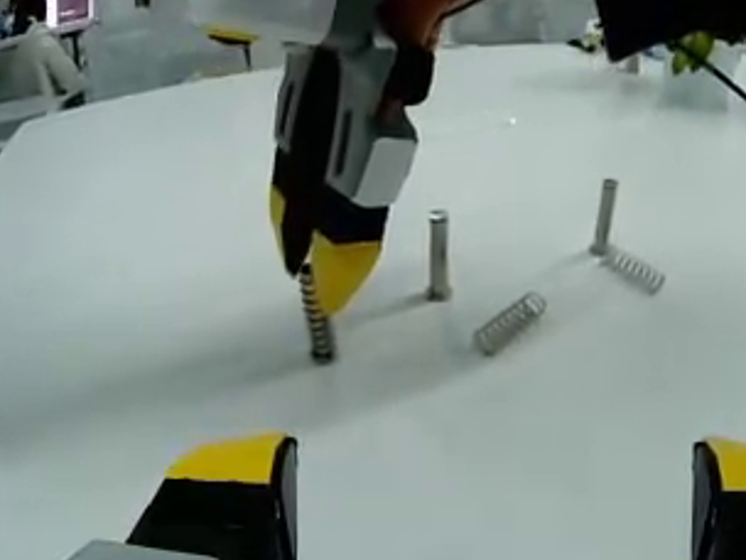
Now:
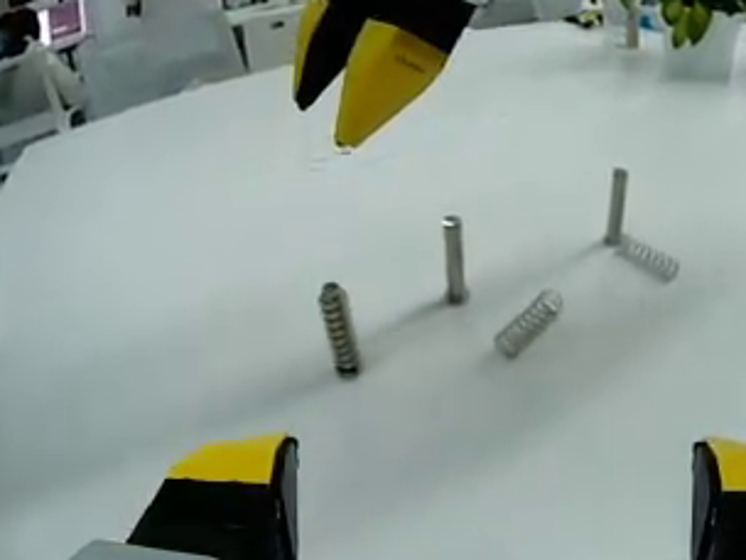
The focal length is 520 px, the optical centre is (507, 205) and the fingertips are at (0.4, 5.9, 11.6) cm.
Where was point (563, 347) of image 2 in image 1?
[545, 349]
